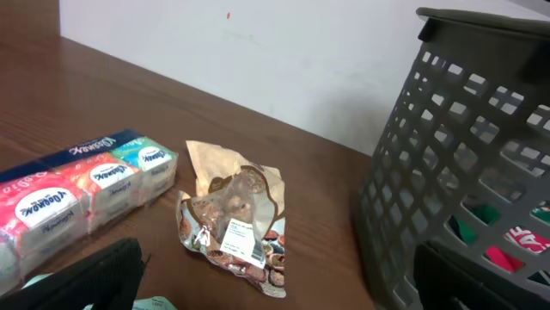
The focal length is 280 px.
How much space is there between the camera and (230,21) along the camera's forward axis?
1.785 ft

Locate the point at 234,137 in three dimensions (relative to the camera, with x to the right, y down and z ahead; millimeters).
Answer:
(-77, -33, 502)

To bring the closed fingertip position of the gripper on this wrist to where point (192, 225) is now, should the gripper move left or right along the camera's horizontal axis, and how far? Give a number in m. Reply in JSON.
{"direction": "left", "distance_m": 0.080}

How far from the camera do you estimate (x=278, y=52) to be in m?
0.559

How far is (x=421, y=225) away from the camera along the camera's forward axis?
238 mm

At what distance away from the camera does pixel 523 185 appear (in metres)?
0.167

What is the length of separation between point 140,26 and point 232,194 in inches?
18.25

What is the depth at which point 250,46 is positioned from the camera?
0.561m

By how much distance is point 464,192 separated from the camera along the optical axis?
20.0cm

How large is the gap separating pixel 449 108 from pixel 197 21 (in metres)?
0.497

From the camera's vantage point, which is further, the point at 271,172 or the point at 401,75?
the point at 401,75

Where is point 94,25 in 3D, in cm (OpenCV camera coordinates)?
(-39.1, -27.8, 59.1)

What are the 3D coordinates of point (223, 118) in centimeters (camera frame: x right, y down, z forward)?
(-10.6, -7.3, 54.9)

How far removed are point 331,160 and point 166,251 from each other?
1.186 feet

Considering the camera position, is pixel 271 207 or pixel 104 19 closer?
pixel 271 207

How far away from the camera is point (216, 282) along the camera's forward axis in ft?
0.860

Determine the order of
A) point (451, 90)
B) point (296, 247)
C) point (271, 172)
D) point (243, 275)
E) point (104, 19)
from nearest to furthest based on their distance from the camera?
point (451, 90)
point (243, 275)
point (296, 247)
point (271, 172)
point (104, 19)

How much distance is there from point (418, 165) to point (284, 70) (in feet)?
1.251

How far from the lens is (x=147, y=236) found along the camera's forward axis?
27.9 centimetres

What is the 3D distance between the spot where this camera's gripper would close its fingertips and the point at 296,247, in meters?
0.251

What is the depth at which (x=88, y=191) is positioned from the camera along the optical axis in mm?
230

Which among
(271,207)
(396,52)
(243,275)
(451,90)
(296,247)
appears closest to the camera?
(451,90)

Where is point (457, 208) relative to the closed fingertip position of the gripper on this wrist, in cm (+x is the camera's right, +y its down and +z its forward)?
(13.5, 0.6, 10.9)

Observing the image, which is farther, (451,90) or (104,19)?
(104,19)

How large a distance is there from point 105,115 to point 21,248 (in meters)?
0.281

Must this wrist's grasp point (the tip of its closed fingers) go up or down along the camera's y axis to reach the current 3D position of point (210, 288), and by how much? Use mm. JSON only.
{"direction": "down", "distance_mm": 89}

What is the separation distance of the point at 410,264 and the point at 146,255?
0.791 feet
